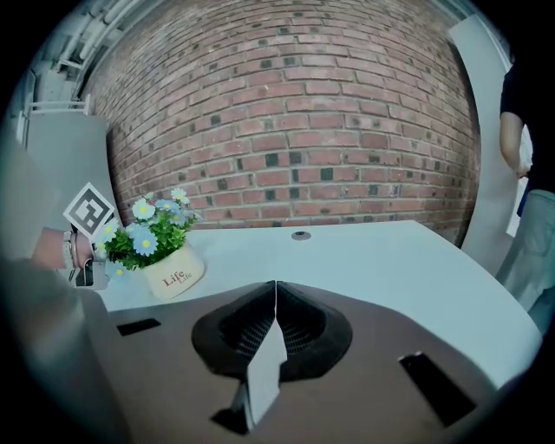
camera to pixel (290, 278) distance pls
24 cm
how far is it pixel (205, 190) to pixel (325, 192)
45 cm
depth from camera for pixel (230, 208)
48 cm
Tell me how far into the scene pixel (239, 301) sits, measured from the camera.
7 cm
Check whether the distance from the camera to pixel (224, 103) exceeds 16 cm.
yes
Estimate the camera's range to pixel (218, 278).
25 cm
